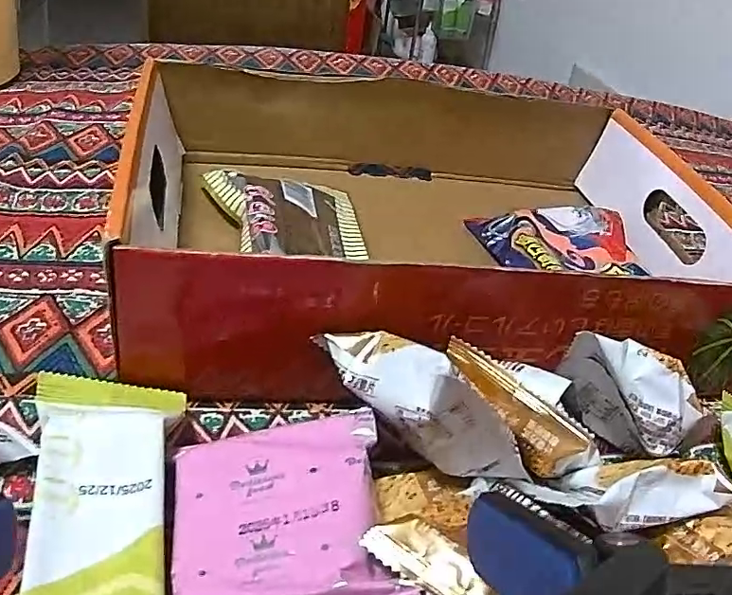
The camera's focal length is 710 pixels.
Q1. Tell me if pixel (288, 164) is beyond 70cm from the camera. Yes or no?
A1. no

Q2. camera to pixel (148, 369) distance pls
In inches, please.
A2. 10.1in

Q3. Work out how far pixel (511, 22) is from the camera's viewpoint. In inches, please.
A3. 76.9in

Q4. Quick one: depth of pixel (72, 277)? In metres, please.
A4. 0.321m

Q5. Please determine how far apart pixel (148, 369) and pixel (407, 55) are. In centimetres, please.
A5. 200.4cm

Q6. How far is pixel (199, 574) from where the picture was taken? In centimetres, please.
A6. 18.6cm

